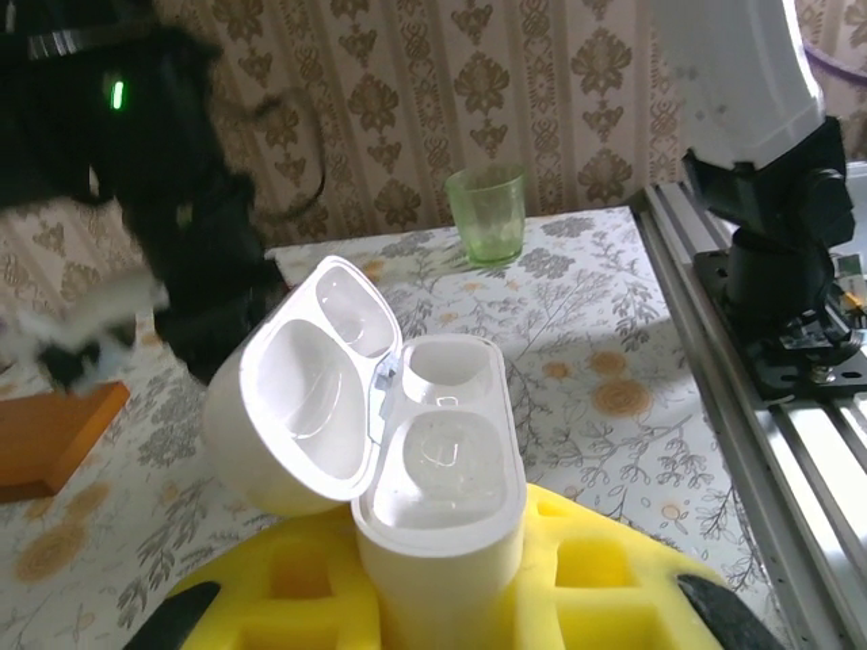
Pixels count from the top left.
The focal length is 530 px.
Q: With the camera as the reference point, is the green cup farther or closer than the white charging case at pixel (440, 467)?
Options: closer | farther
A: farther
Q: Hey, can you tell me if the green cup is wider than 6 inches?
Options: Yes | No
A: No
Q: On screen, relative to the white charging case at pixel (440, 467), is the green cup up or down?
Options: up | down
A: up
